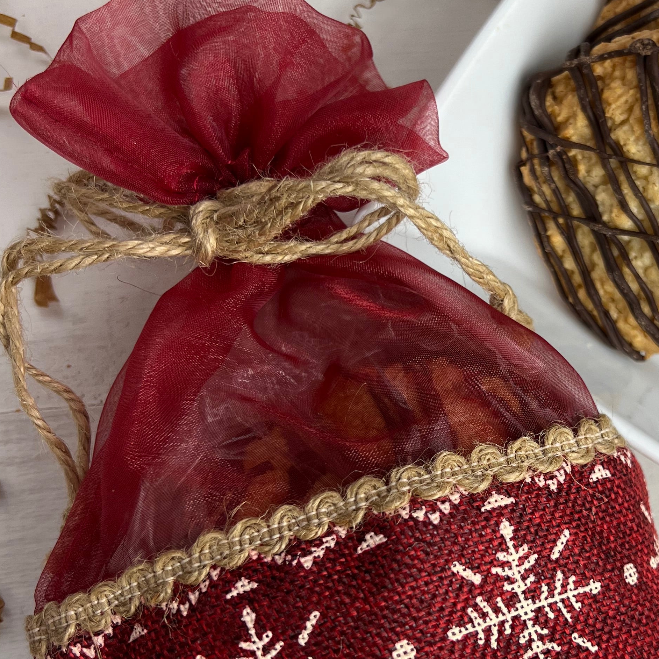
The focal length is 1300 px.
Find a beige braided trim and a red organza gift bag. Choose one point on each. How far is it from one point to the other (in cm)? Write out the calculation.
Beige braided trim: at (314, 526), depth: about 25.0 cm
Red organza gift bag: at (321, 498), depth: about 25.2 cm
Difference in the image plane: about 0.5 cm
Depth difference = 25.2 - 25.0 = 0.2 cm
Total distance = sqrt(difference in the image plane^2 + depth difference^2) = sqrt(0.5^2 + 0.2^2) = 0.5 cm
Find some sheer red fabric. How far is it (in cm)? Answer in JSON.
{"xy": [265, 331], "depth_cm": 28.4}
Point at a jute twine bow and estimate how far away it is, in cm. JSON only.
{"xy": [210, 241], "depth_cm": 25.8}
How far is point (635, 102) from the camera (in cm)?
32.4
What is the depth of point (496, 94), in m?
0.339
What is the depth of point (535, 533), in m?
0.260
